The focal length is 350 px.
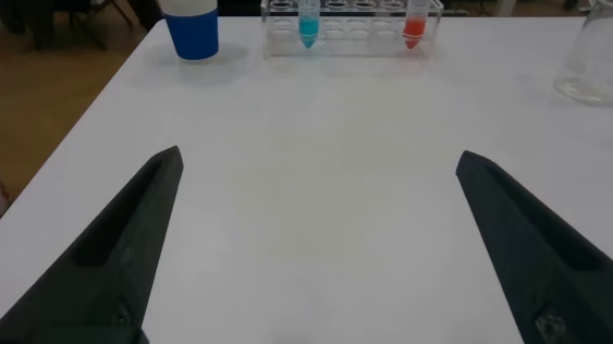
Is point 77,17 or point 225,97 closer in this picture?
point 225,97

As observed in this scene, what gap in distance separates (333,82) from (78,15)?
2.791 meters

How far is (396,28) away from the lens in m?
0.539

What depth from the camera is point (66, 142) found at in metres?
0.351

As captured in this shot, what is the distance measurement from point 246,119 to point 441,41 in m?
0.352

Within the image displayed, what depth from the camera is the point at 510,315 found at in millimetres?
236

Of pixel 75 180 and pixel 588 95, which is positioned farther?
pixel 588 95

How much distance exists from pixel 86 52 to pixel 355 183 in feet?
7.890

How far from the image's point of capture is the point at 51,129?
1545mm

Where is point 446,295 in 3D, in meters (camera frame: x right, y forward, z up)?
(0.096, 0.244, -0.085)

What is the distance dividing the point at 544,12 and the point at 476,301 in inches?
129.19

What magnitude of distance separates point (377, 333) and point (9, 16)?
2.801 meters

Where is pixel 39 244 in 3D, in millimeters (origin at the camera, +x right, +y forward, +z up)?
(-208, 261, -56)

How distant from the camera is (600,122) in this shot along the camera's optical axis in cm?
40.2

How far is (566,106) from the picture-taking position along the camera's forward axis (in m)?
0.425

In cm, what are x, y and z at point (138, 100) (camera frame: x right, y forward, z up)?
(-20.1, 41.0, 8.5)

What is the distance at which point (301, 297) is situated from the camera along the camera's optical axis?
239mm

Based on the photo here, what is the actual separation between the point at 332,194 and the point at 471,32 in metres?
0.441

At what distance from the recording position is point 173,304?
23.1 centimetres

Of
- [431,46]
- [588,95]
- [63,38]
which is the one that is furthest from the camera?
[63,38]

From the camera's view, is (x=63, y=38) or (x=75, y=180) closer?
(x=75, y=180)

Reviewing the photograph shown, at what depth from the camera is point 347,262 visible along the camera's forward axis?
260 mm

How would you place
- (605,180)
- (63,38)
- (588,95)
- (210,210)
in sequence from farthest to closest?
1. (63,38)
2. (588,95)
3. (605,180)
4. (210,210)
